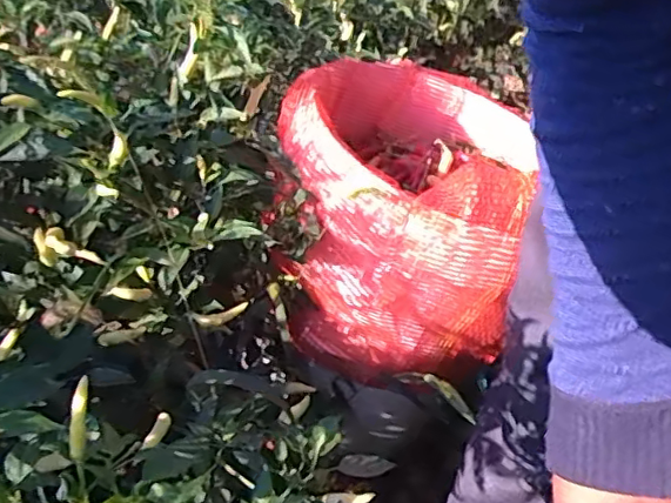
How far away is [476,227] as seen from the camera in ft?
1.670

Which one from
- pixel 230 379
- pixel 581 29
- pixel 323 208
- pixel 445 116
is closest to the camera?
pixel 581 29

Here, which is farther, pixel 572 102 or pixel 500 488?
pixel 500 488

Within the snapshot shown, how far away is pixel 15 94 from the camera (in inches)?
20.45

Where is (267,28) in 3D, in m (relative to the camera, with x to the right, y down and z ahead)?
(-0.081, -0.264, 0.788)

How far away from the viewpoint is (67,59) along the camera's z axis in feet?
1.932

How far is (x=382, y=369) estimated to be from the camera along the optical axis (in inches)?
24.96

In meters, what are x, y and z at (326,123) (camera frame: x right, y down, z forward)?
(-0.008, -0.113, 0.588)

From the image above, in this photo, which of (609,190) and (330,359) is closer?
(609,190)

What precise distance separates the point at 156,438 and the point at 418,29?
2.674 ft

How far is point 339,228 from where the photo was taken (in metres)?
0.581

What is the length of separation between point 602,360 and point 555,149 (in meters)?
0.092

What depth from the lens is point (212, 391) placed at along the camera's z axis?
486mm

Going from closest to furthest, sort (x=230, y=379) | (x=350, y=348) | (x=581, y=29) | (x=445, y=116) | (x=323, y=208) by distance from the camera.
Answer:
(x=581, y=29), (x=230, y=379), (x=323, y=208), (x=350, y=348), (x=445, y=116)

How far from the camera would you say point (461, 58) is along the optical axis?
44.02 inches

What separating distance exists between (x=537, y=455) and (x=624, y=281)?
339 mm

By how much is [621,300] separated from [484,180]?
0.813 feet

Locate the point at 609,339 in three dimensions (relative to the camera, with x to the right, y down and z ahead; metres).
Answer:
(0.116, 0.037, 0.281)

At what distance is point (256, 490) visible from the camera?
1.289ft

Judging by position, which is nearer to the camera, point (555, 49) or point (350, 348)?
point (555, 49)

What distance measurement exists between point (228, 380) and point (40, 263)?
198 mm

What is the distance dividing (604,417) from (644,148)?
11.8cm

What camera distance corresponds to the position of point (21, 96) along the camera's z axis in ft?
1.744
